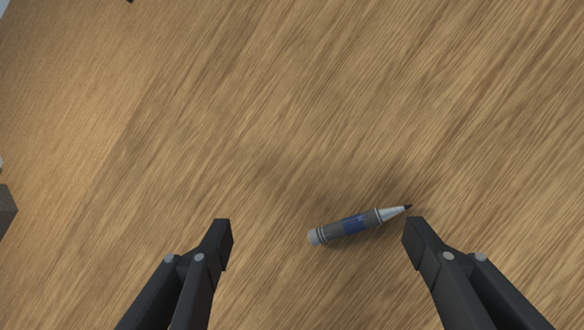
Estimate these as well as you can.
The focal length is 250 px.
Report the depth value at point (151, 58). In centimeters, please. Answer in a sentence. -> The z-distance from the camera to point (151, 58) is 169.9cm.
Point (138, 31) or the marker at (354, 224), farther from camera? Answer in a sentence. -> Seen from the camera, of point (138, 31) and the marker at (354, 224) the further one is point (138, 31).
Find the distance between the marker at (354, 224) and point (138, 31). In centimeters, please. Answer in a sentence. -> The estimated distance from point (138, 31) to the marker at (354, 224) is 219.3cm.
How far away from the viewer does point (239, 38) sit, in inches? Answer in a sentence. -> Point (239, 38) sits 15.1in from the camera.
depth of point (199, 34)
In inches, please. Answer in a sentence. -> From the viewpoint of this photo, point (199, 34) is 16.5in away.
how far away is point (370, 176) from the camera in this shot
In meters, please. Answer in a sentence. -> The camera sees point (370, 176) at a depth of 0.278m.
